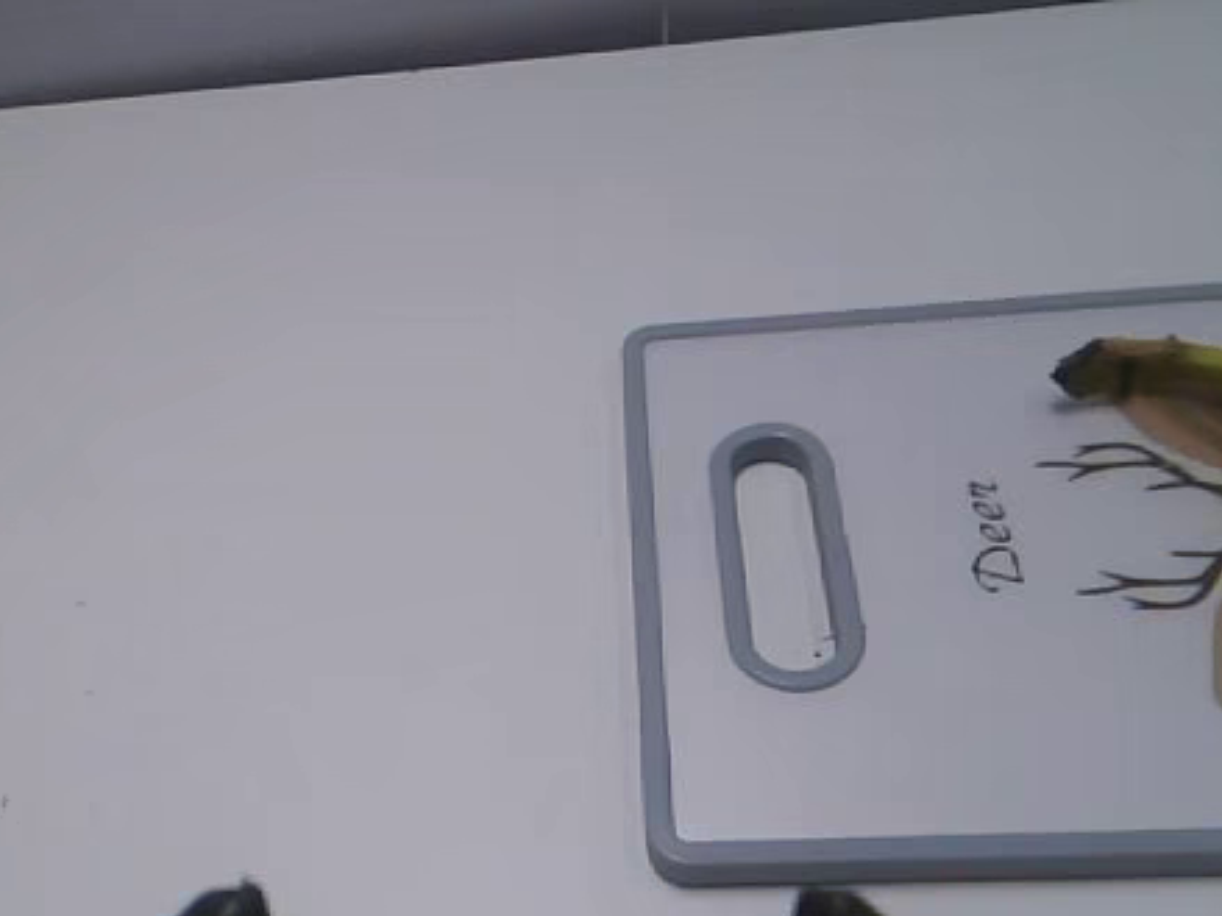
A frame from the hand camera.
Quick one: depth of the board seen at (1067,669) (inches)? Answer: 15.4 inches.
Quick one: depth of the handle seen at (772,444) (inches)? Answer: 18.2 inches.
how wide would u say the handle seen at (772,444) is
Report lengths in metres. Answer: The handle seen at (772,444): about 0.040 metres.
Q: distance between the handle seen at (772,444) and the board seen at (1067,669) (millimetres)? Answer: 124 millimetres or so.
